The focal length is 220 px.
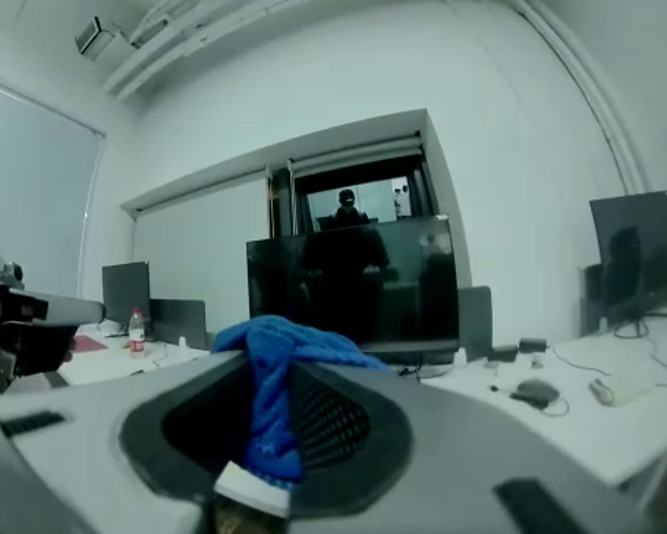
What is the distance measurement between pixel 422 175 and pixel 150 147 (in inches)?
76.27

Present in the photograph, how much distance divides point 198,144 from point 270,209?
66.0cm

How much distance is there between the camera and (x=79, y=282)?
90.1cm

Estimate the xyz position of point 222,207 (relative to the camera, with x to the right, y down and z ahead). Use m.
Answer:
(-0.660, -0.355, 1.183)

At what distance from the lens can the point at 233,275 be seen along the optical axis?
3.736ft

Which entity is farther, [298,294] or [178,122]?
[178,122]

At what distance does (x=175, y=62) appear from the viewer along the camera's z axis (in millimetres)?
1228

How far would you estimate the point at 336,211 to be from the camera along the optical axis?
1.242 metres

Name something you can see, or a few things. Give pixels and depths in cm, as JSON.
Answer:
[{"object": "monitor", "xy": [352, 282], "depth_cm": 63.8}, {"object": "cloth", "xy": [274, 385], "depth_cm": 10.6}]

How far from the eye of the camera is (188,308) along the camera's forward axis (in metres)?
0.926

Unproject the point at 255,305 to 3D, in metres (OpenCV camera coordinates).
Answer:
(-0.249, 0.132, 0.695)

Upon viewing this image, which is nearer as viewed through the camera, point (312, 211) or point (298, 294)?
point (298, 294)

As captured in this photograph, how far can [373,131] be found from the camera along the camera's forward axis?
3.282 feet

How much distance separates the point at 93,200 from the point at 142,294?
1016mm

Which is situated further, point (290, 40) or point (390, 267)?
point (290, 40)

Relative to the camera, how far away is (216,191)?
1.201m

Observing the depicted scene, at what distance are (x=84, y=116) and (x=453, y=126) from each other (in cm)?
244.3

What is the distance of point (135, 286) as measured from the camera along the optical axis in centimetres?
86.5
